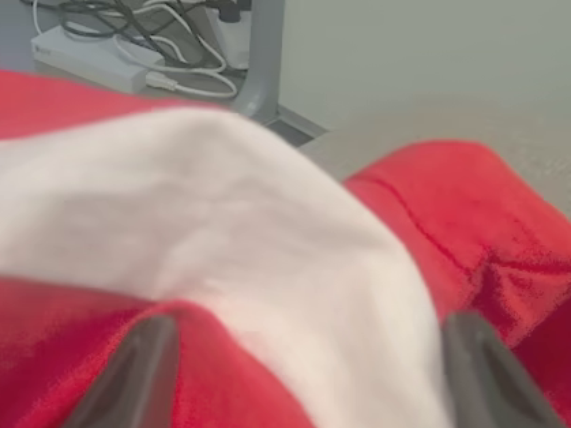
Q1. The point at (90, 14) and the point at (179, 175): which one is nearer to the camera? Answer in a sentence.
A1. Of the point at (90, 14) and the point at (179, 175), the one in front from the camera's view is the point at (179, 175).

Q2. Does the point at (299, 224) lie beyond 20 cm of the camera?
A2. no

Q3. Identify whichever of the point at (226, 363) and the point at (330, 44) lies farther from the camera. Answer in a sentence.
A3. Of the pair the point at (226, 363) and the point at (330, 44), the one farther out is the point at (330, 44).

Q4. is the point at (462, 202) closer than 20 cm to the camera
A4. yes

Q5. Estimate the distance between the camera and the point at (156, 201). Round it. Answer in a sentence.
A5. From the lens, the point at (156, 201) is about 9 cm away.

